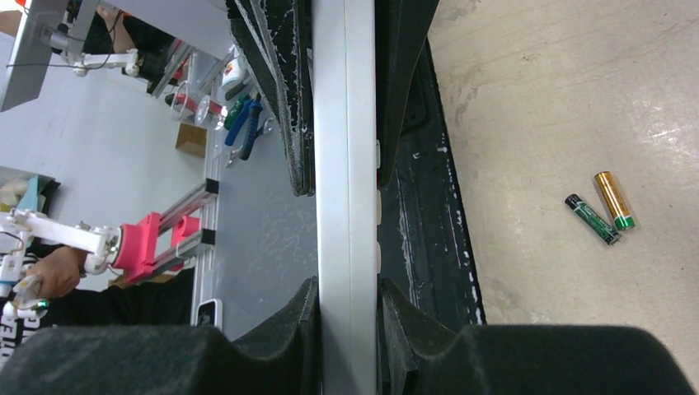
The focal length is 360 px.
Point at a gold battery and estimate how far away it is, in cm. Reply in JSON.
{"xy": [610, 192], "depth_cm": 24.9}
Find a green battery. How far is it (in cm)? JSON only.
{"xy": [579, 206], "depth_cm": 26.1}
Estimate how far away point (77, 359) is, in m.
0.03
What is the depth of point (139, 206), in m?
2.12
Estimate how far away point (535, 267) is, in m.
0.28
